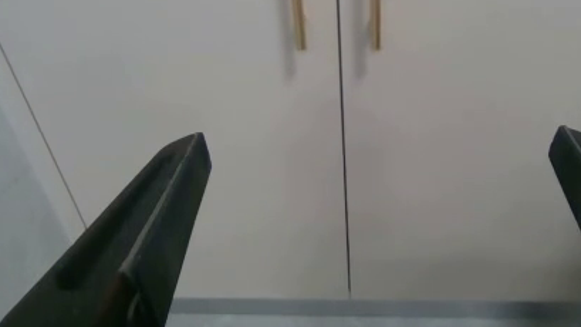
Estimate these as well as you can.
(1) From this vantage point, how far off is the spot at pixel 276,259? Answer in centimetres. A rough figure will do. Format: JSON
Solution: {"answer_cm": 74}
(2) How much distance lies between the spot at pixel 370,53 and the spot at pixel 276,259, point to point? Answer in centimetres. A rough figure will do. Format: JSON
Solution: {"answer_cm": 37}
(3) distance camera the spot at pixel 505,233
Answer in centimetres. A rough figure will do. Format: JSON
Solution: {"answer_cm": 65}
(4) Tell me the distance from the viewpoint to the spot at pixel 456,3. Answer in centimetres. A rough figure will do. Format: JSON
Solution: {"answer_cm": 48}
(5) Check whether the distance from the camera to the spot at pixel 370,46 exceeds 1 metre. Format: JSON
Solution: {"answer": false}
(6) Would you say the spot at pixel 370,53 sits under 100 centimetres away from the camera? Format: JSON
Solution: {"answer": true}
